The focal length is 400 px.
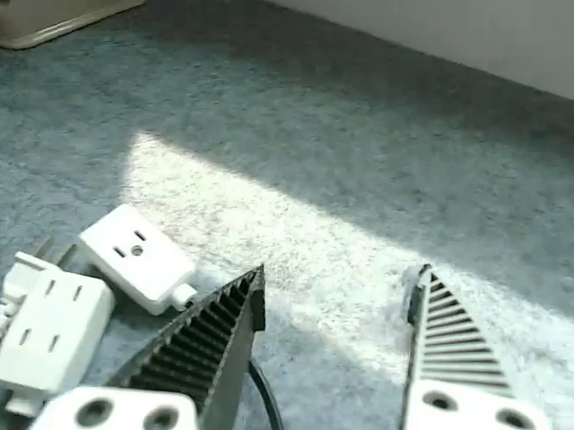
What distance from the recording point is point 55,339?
159 millimetres

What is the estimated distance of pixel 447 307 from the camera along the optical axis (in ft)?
0.347

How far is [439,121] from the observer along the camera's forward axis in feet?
0.966

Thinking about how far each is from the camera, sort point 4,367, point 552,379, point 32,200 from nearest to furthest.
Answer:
point 4,367 → point 552,379 → point 32,200

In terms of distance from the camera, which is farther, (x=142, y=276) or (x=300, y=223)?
(x=300, y=223)

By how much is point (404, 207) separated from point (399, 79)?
0.444ft

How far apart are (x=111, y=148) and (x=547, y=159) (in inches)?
11.31

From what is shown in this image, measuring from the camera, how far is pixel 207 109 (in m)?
0.277

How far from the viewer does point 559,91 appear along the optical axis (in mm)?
339

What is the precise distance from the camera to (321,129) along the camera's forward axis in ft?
0.903

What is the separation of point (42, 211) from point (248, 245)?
110 mm

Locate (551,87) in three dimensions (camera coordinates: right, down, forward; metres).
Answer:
(0.223, -0.109, 0.343)

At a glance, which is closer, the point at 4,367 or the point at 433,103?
the point at 4,367

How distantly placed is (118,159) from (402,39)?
0.918 feet

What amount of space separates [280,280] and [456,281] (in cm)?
9.2

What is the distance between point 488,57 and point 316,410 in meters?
0.331

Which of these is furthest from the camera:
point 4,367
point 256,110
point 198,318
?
point 256,110

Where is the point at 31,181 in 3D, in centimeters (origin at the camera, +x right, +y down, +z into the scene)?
(-14.2, -1.9, 22.6)

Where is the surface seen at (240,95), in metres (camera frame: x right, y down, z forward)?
(-0.033, -0.087, 0.290)

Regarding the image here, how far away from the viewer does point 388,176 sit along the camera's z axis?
0.832ft

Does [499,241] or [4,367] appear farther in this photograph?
[499,241]

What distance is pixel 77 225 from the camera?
0.705 ft

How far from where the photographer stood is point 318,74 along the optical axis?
12.46 inches
